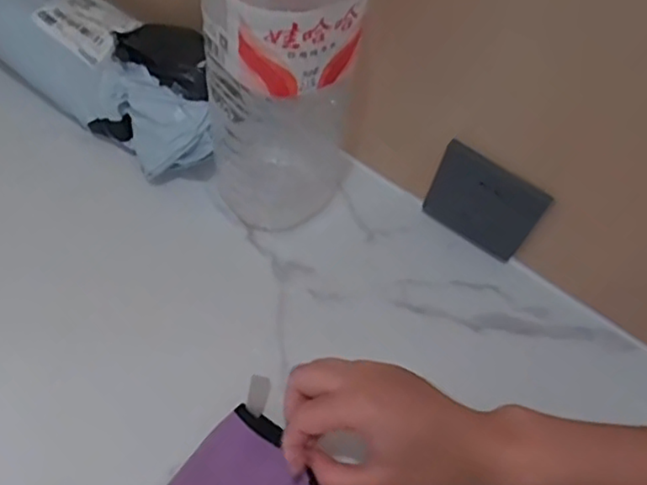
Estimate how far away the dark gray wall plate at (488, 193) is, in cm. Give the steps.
Edge pixels: (435, 172), (533, 231)
Real size ~ 9.1 cm
Size in pixels = sqrt((533 - 435)**2 + (231 - 172)**2) = 114 px
Focal length ~ 650 px
Distance = focal length * real size / size in pixels = 650 * 9.1 / 114 = 51.9 cm
